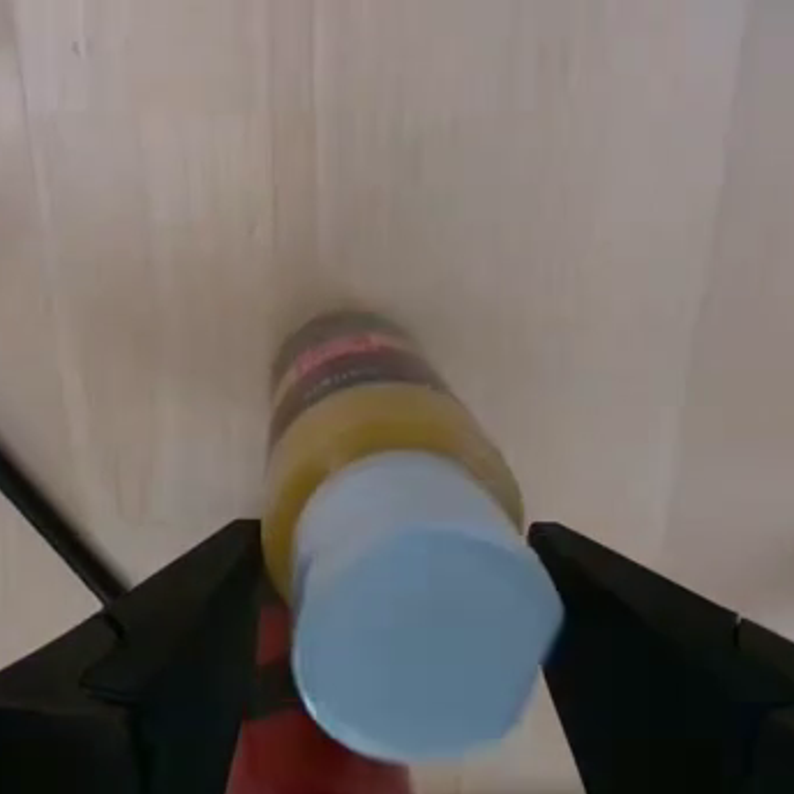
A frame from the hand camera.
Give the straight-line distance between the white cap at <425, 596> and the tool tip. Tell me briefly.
The white cap at <425, 596> is located 3.8 centimetres from the end effector's fingertips.
